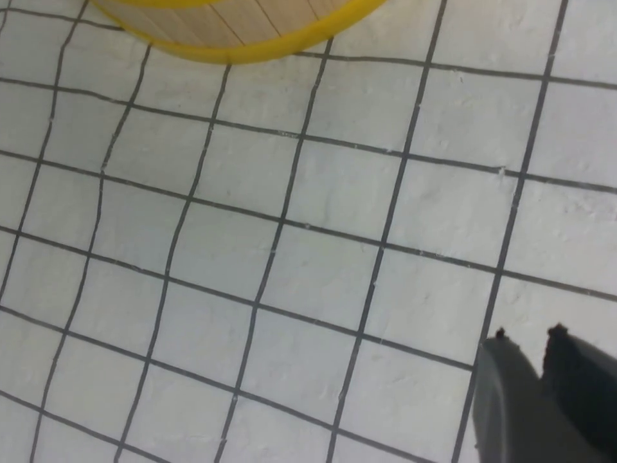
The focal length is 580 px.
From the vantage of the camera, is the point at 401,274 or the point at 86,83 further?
the point at 86,83

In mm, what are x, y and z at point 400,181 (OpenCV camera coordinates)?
(40, -21, 252)

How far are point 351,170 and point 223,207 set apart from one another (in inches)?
2.49

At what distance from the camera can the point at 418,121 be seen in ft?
0.83

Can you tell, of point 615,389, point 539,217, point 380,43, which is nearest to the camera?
point 615,389

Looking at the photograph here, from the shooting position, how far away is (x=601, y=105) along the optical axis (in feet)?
0.76

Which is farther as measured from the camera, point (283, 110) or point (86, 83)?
point (86, 83)

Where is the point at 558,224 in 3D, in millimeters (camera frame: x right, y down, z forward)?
(97, -3, 230)

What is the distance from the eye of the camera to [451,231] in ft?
0.79

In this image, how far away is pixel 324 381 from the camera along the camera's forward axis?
0.25 meters

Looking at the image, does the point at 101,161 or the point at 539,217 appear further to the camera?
the point at 101,161

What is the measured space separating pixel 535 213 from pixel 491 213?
0.02m

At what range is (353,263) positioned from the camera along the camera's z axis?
0.826 feet

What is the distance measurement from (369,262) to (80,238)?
15.0 cm

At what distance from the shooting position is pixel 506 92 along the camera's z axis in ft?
0.80

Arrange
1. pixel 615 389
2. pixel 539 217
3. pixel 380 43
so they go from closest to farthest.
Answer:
pixel 615 389 < pixel 539 217 < pixel 380 43

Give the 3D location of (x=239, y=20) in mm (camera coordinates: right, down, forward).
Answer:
(-29, -89, 249)

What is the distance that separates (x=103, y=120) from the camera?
305 millimetres

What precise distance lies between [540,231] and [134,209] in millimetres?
188

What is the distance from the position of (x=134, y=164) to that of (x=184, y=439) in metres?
0.14

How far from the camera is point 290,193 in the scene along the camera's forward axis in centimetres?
26.6

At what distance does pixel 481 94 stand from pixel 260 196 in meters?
0.11

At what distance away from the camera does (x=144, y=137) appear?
29.5cm
